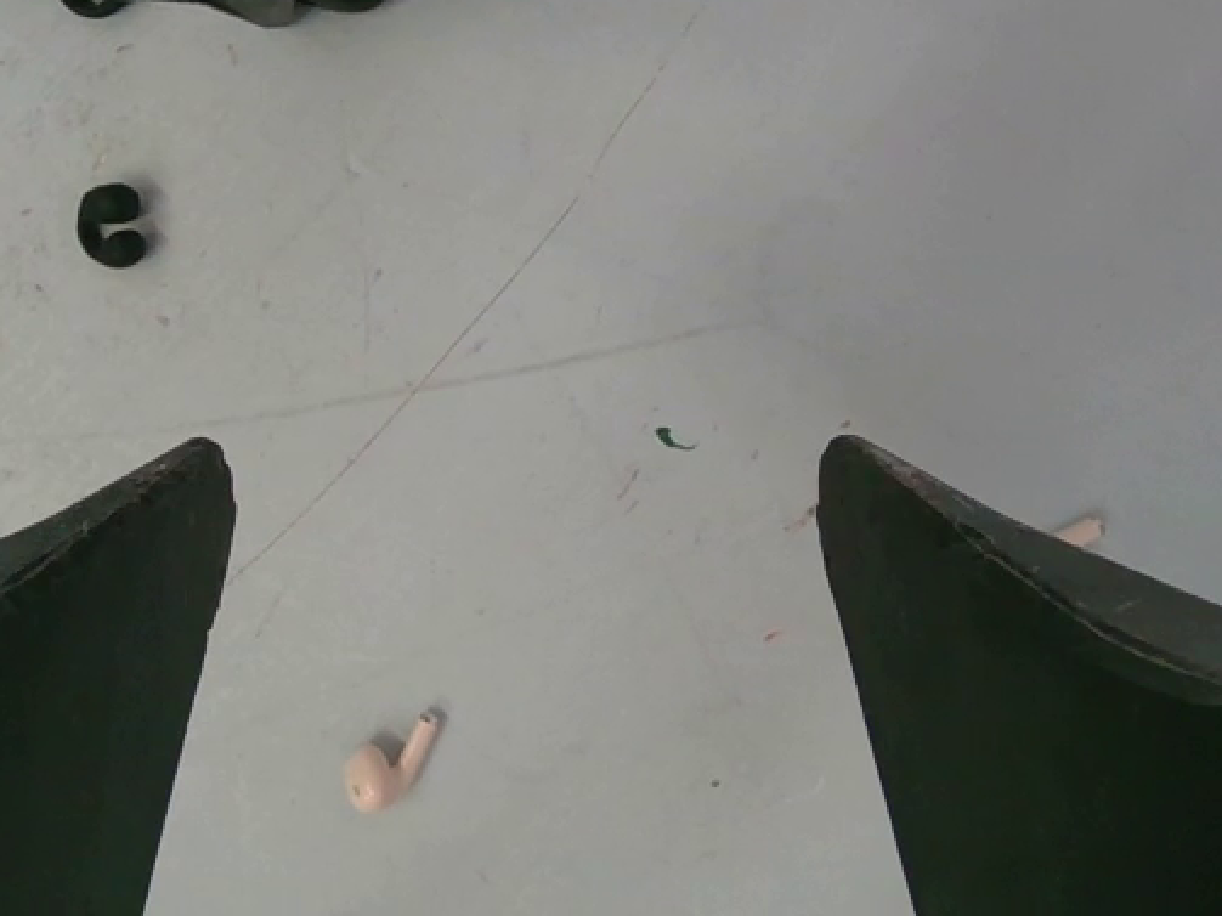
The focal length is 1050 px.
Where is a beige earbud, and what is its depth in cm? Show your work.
Position in the image: (375, 781)
Opposite edges: (348, 791), (431, 745)
Apparent size = √((431 − 348)² + (791 − 745)²) = 95 px
Real size ≈ 2.7 cm
Depth = focal length × real size ÷ apparent size = 1050 × 2.7 ÷ 95 = 29.8 cm
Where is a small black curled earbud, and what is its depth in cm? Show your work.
Position in the image: (110, 205)
Opposite edges: (106, 186), (116, 268)
Apparent size = √((116 − 106)² + (268 − 186)²) = 83 px
Real size ≈ 2.6 cm
Depth = focal length × real size ÷ apparent size = 1050 × 2.6 ÷ 83 = 32.9 cm
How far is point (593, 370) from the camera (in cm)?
31.7
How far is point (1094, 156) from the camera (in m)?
0.315
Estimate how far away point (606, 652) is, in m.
0.304
